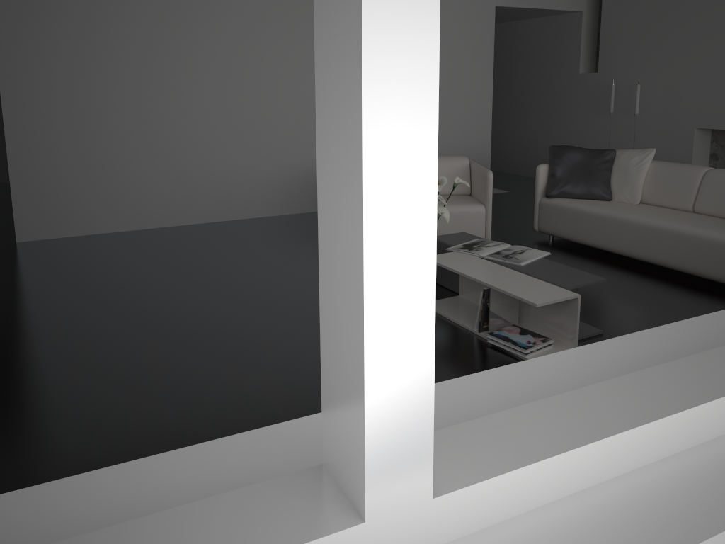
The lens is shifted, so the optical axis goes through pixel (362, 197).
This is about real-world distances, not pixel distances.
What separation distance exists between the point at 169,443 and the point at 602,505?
2.05m

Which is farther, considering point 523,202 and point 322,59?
point 523,202

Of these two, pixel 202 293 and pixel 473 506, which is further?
pixel 202 293

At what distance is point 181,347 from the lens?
329 centimetres

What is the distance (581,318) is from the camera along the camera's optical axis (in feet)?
12.0

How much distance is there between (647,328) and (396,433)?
131 inches

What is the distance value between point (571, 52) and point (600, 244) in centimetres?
414

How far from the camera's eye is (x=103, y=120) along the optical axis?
5.69m

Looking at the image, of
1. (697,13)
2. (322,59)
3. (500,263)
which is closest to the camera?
(322,59)

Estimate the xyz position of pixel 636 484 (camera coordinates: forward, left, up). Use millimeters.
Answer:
(776, -342, -357)

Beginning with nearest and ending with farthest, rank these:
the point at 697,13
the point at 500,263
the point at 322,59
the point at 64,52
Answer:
1. the point at 322,59
2. the point at 500,263
3. the point at 64,52
4. the point at 697,13

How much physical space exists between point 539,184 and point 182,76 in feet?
11.4

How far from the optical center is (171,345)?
10.9 feet

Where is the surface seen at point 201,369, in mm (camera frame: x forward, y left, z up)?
(3038, 785, -839)

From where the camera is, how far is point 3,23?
5234 mm

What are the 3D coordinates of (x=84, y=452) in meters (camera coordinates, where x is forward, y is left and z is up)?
(2.35, 1.05, -0.97)

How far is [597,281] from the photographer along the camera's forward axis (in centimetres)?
335

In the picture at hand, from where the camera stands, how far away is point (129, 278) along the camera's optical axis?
14.7 ft

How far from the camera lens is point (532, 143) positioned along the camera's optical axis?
9.07 metres

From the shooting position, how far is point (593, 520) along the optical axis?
28.0 inches

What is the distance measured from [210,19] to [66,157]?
184 centimetres

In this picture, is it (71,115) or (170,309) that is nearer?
(170,309)

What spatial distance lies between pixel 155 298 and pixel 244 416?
1.70 m
